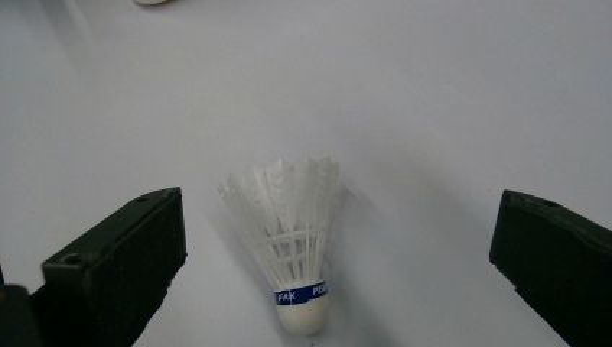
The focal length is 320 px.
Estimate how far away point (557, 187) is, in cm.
18.1
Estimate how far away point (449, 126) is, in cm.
20.8
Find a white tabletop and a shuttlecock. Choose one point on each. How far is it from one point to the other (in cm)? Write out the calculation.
White tabletop: pixel (435, 109), depth ≈ 21.7 cm
Shuttlecock: pixel (293, 250), depth ≈ 14.4 cm
Gap across the image ≈ 12.4 cm
Depth gap = 21.7 - 14.4 = 7.3 cm
Total distance = √(gap across the image² + depth gap²) = √(12.4² + 7.3²) = 14.4 cm
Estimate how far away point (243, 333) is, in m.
0.158
